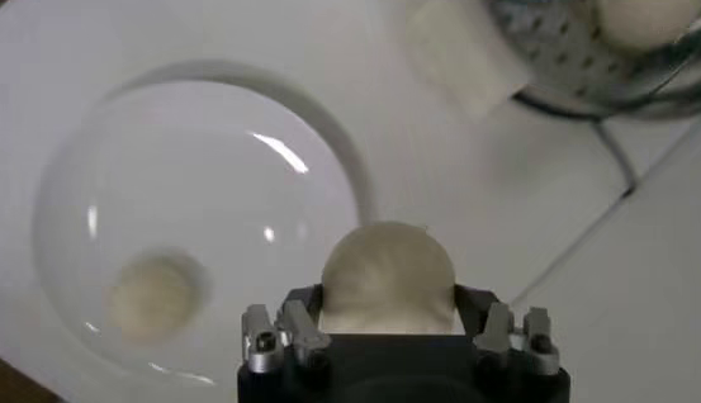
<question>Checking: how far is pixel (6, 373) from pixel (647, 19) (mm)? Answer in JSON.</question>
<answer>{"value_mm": 679}</answer>
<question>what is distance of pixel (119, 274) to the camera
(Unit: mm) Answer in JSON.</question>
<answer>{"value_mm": 450}</answer>
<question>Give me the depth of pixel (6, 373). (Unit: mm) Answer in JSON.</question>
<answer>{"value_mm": 454}</answer>
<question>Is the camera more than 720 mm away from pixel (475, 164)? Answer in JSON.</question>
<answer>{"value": false}</answer>
